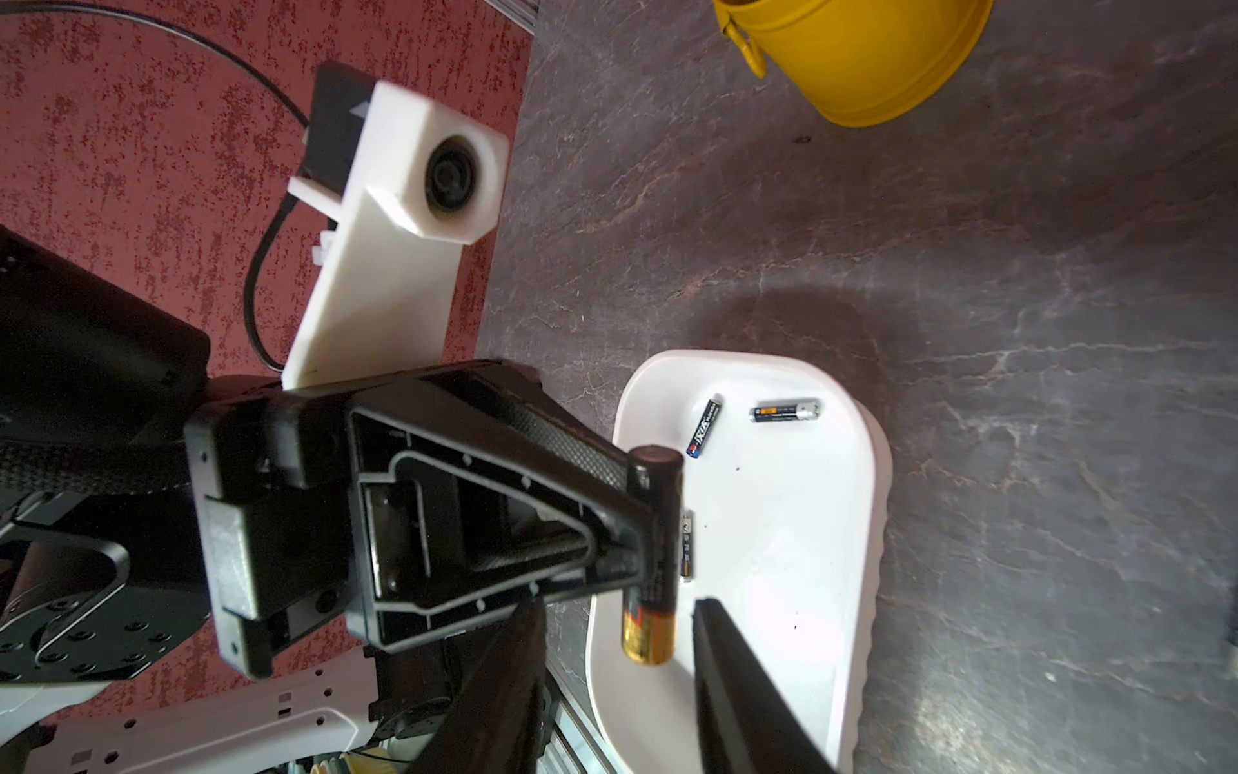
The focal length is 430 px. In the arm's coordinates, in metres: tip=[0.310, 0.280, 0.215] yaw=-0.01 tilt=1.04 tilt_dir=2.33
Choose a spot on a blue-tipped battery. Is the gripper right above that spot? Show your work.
Blue-tipped battery: pixel (716, 401)
Spot straight below the gripper: (654, 615)
Error right in the image ≈ -0.110 m, after correcting for the viewing angle (in raw pixels, the point is right of the landing spot)
Error up in the image ≈ 0.079 m
Image right, in the arm's axes = (cos(yaw), sin(yaw)) = (cos(-0.01), sin(-0.01)) = (1.000, -0.010)
Image up, in the arm's axes = (-sin(yaw), cos(yaw)) = (0.010, 1.000)
Move = error right · image right + error up · image up = -0.110 · (1.000, -0.010) + 0.079 · (0.010, 1.000) = (-0.109, 0.080) m
Target = tip + move = (0.310, 0.280) + (-0.109, 0.080) = (0.201, 0.360) m
Length of the move = √((-0.109)² + 0.080²) = 0.135 m
Lined up (within 0.02 m)? 0.135 ≥ 0.02, so no
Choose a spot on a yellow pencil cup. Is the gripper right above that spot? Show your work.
Yellow pencil cup: pixel (866, 55)
Spot straight below the gripper: (654, 615)
Error right in the image ≈ 0.022 m
Error up in the image ≈ 0.216 m
Image right, in the arm's axes = (cos(yaw), sin(yaw)) = (cos(-0.01), sin(-0.01)) = (1.000, -0.010)
Image up, in the arm's axes = (-sin(yaw), cos(yaw)) = (0.010, 1.000)
Move = error right · image right + error up · image up = 0.022 · (1.000, -0.010) + 0.216 · (0.010, 1.000) = (0.024, 0.216) m
Target = tip + move = (0.310, 0.280) + (0.024, 0.216) = (0.334, 0.496) m
Length of the move = √(0.024² + 0.216²) = 0.217 m
Lined up (within 0.02 m)? 0.217 ≥ 0.02, so no
